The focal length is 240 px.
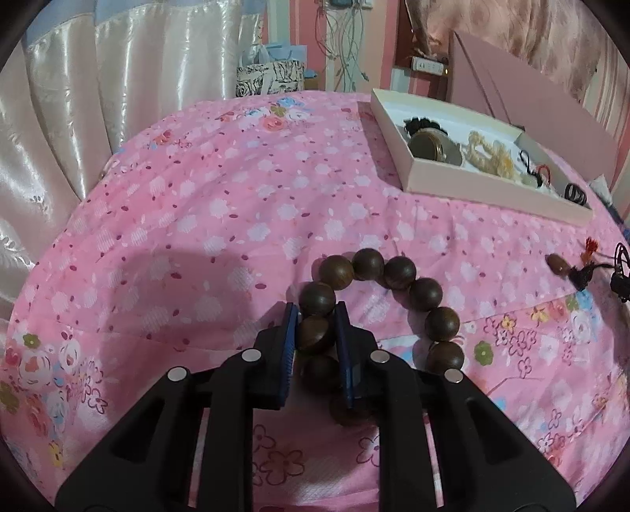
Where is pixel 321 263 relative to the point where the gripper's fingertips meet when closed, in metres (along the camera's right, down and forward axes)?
(0.004, -0.029, 0.002)

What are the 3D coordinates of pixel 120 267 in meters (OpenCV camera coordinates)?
(-0.135, 0.010, 0.130)

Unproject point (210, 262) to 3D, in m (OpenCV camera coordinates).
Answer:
(-0.064, 0.006, 0.142)

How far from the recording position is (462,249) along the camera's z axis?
154 millimetres

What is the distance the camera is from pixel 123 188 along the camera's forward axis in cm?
18.6

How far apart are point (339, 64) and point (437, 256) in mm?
1015

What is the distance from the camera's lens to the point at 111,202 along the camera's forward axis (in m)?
0.171

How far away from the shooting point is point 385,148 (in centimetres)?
24.3

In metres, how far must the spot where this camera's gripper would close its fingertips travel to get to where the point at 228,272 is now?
0.056

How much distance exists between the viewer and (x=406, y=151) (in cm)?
18.3

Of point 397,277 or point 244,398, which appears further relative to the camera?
point 397,277

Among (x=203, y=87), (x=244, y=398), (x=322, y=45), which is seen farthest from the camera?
(x=322, y=45)

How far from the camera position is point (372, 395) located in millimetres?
64

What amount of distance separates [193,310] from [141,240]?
0.247ft

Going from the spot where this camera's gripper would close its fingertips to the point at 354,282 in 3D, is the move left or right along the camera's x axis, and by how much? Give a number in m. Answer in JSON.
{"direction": "right", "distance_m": 0.023}

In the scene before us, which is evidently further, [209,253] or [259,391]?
[209,253]

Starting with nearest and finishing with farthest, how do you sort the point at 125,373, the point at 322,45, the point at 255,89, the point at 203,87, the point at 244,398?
the point at 244,398, the point at 125,373, the point at 203,87, the point at 255,89, the point at 322,45

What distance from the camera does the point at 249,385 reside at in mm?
68

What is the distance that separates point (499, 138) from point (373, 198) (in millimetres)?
375

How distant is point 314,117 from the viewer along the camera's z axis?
29.0 cm

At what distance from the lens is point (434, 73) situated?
0.742 metres

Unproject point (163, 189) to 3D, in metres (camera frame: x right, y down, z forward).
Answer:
(-0.125, -0.052, 0.170)

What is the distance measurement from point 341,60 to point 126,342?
1.107 meters

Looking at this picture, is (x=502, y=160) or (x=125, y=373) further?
(x=502, y=160)

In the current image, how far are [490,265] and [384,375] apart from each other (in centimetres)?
13.5

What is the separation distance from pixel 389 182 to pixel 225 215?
0.457 ft

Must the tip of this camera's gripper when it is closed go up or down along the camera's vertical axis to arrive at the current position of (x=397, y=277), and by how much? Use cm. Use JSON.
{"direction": "up", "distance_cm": 2.1}
